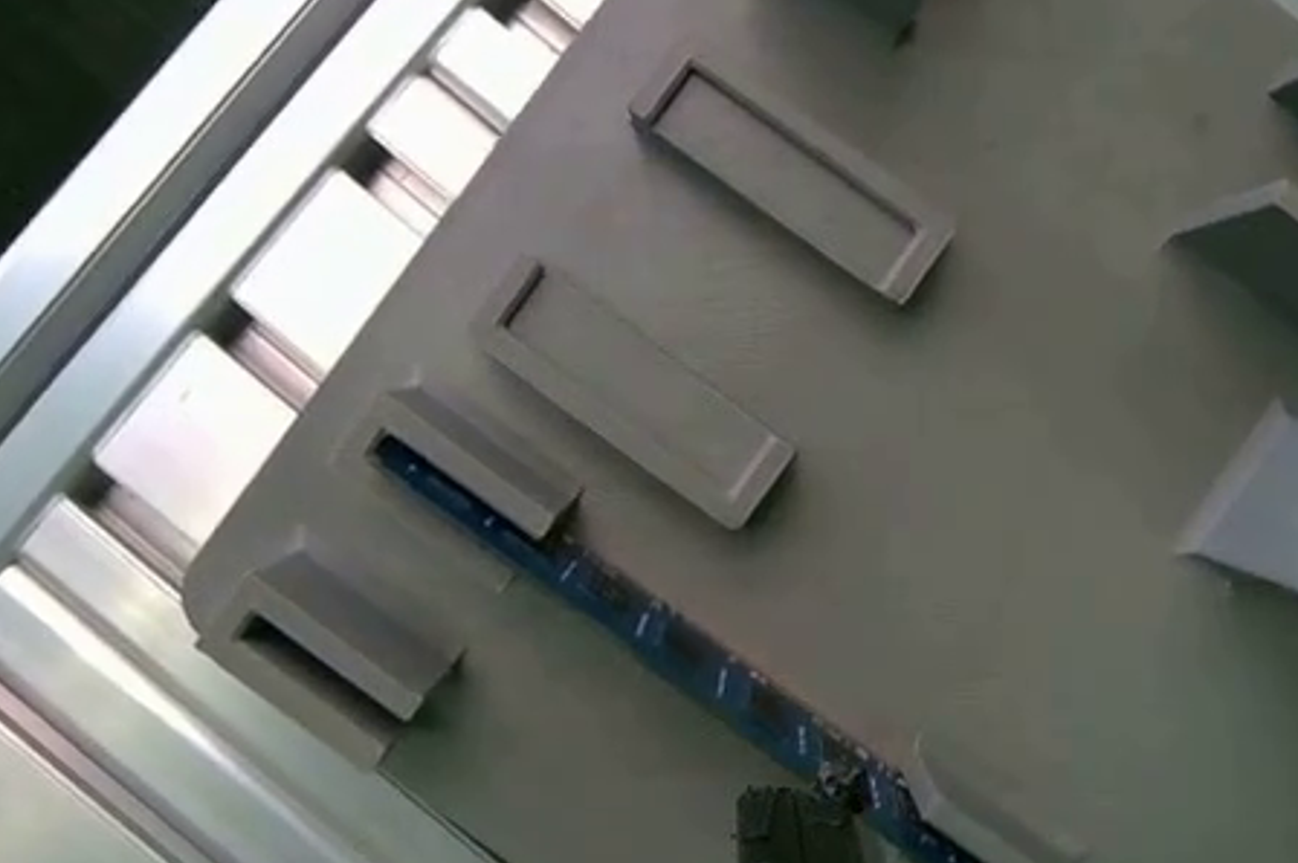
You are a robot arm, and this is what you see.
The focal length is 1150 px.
how wide the grey moulded block at (302,635) is? Answer in a sentence.

I'd estimate 2.4 cm.

Camera distance of the grey moulded block at (302,635)? Tell me briefly.

Approximately 18.2 cm.

What's your best estimate of how long the grey moulded block at (302,635) is? Answer in a sentence.

My estimate is 3.5 cm.

